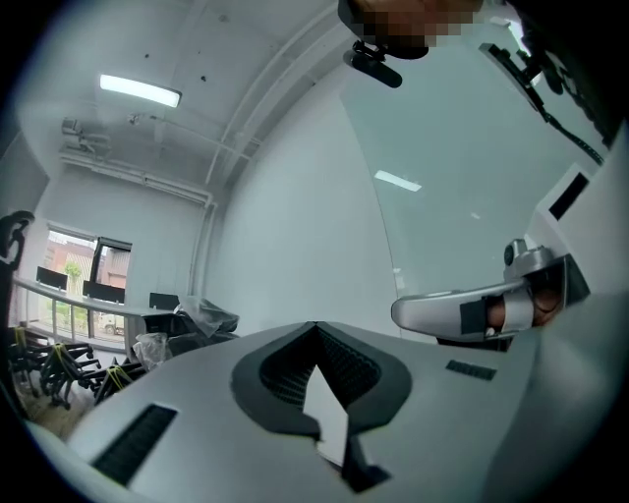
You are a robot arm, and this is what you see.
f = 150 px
Q1. Can you tell how far the spot at [382, 242] is from the camera?
[A] 0.31 meters [B] 0.89 meters [C] 0.52 meters [D] 1.51 meters
A1. [C] 0.52 meters

Q2. Which object has the greater depth, the spot at [210, 129] or the spot at [286, 174]?
[A] the spot at [286, 174] [B] the spot at [210, 129]
A2. [B] the spot at [210, 129]

Q3. What depth does the camera see the spot at [195, 332] at?
[A] 0.81 meters [B] 0.38 meters
A3. [A] 0.81 meters

Q4. between the spot at [214, 260] and the spot at [261, 274] which is further from camera
[A] the spot at [214, 260] [B] the spot at [261, 274]
A4. [A] the spot at [214, 260]

